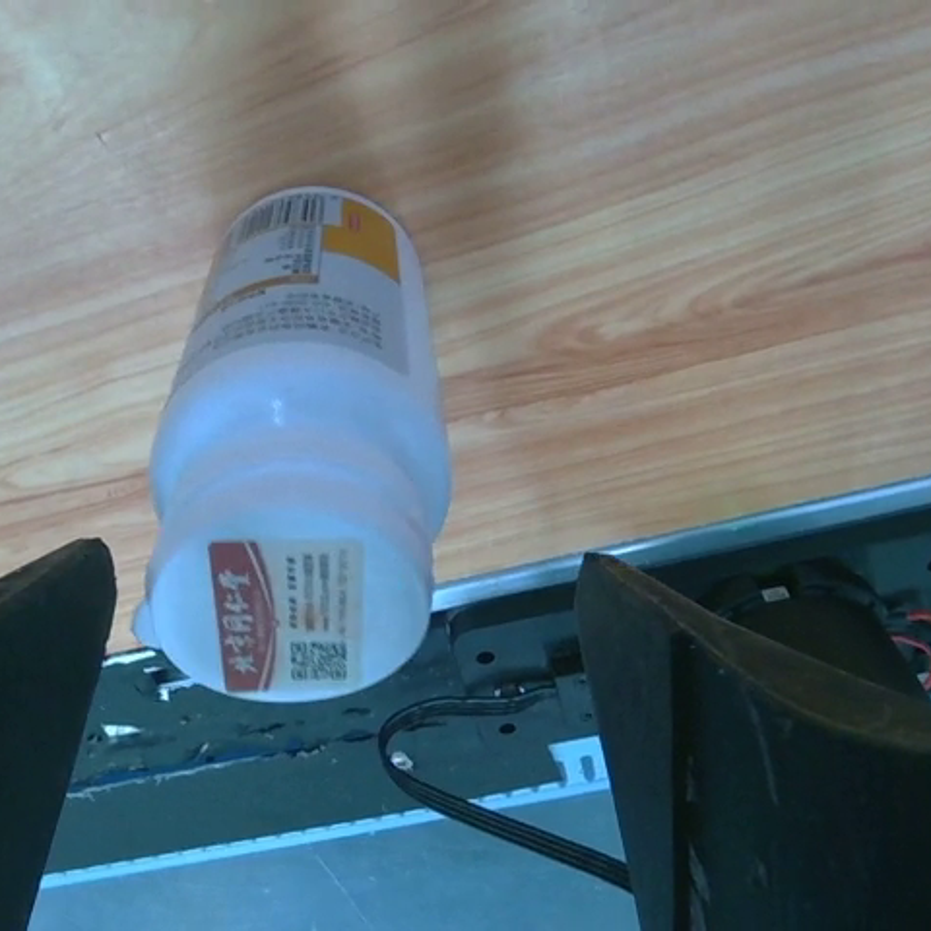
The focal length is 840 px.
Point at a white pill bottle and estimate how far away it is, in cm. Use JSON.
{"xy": [299, 474], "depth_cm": 11.1}
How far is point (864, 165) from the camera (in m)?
0.186
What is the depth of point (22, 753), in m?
0.114
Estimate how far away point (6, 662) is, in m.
0.109
